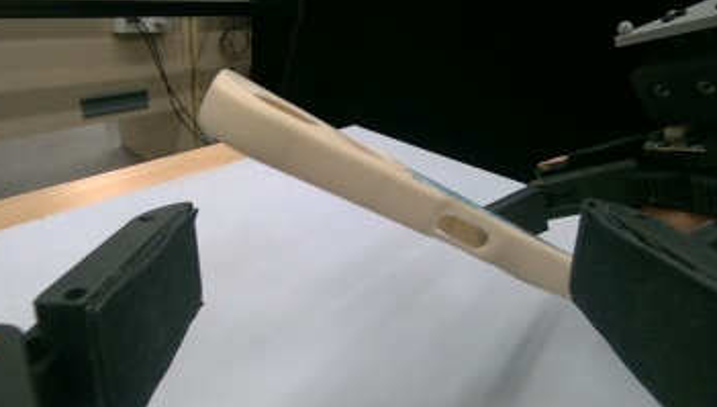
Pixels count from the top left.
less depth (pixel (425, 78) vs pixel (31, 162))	pixel (425, 78)
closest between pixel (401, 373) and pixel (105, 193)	pixel (401, 373)
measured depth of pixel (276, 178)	45.2 centimetres
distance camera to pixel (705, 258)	7.1 centimetres
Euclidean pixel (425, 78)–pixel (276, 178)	106.1 centimetres
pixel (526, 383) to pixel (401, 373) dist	7.2 centimetres
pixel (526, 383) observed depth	25.8 centimetres
